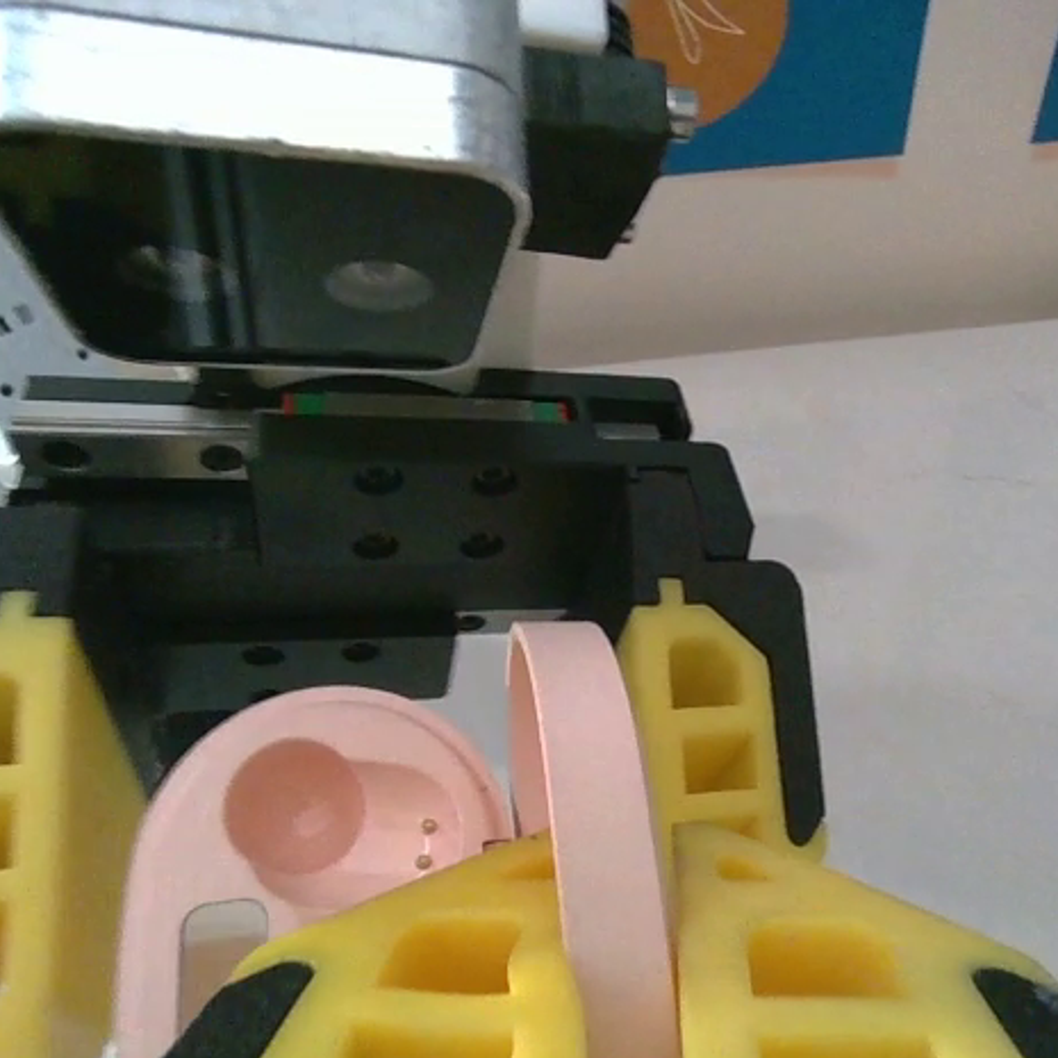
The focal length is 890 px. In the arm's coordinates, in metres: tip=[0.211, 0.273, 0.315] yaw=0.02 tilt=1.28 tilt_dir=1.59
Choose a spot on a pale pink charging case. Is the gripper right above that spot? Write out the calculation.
Pale pink charging case: pixel (335, 795)
Going straight down, the gripper lands at: (638, 866)
Gap right in the picture ≈ -0.035 m
Gap up in the picture ≈ 0.010 m
Picture right, in the arm's axes = (cos(yaw), sin(yaw)) = (cos(0.02), sin(0.02)) = (1.000, 0.020)
Picture up, in the arm's axes = (-sin(yaw), cos(yaw)) = (-0.020, 1.000)
Move = gap right * picture right + gap up * picture up = -0.035 * (1.000, 0.020) + 0.010 * (-0.020, 1.000) = (-0.035, 0.009) m
New position = tip + move = (0.211, 0.273) + (-0.035, 0.009) = (0.176, 0.282) m
Length of the move = sqrt((-0.035)^2 + 0.009^2) = 0.036 m
Lined up (within 0.02 m)? 0.036 >= 0.02, so no
